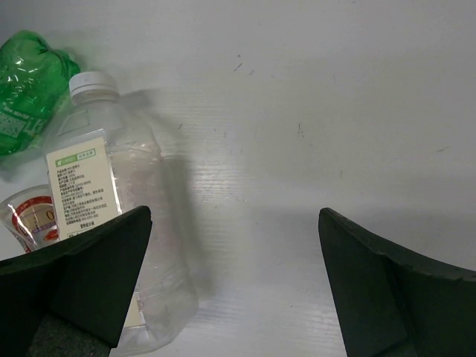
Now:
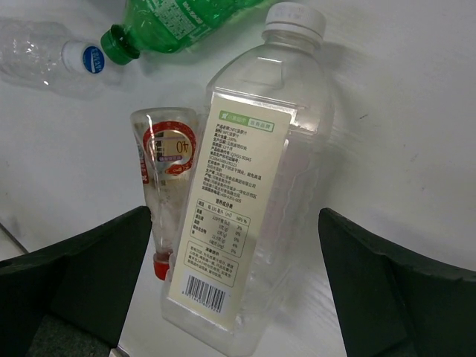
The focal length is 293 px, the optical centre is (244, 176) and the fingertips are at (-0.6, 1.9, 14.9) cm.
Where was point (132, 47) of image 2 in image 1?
out of view
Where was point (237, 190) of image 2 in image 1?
[91, 208]
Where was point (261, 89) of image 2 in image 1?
[75, 132]
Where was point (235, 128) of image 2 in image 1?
[70, 166]
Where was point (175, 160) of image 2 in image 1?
[50, 227]
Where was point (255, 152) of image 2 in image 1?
[91, 174]
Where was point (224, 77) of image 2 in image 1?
[50, 140]
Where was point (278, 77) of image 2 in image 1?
[85, 119]
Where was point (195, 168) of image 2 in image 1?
[55, 213]
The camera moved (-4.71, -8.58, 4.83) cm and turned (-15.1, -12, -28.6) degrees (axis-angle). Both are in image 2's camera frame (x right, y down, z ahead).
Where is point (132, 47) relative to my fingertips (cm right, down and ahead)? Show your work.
In image 1: out of view, so can't triangulate
Estimated depth ≈ 25.5 cm
Right of the camera ≈ -9.9 cm
Down from the camera ≈ -11.3 cm
Offset = (right, down, depth) - fingertips = (-9.9, -11.3, 25.5) - (-0.6, 1.9, 14.9) = (-9.3, -13.2, 10.6) cm
If I closed now, would that point be between the fingertips? no
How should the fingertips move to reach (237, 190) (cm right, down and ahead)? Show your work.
In image 1: (91, 208)
Lens distortion: small
Corrected for the turn = (91, 208) rotated by (15.1, 12, 28.6) degrees = (178, 74)
Disparity in y = 74 - 190 = -116 px
Pixels from centre = 74 - 176 = -102 px
Depth = (focal length × move down - pixels from centre × move ahead) / disparity = (293 × (-8.58) - (-102) × 4.83) / (-116) = (-2513.94 - (-492.66)) / (-116) = -2021.28 / (-116) = 17.4 cm
Right of the camera = (x - centre x) × depth / focal length = (237 - 244) × 17.4 / 293 = -0.4 cm
Down from the camera = (y - centre y) × depth / focal length = (190 - 176) × 17.4 / 293 = 0.8 cm
Offset = (right, down, depth) - fingertips = (-0.4, 0.8, 17.4) - (-0.6, 1.9, 14.9) = (0.2, -1.1, 2.5) cm
If I closed now, would that point be between the fingertips? no
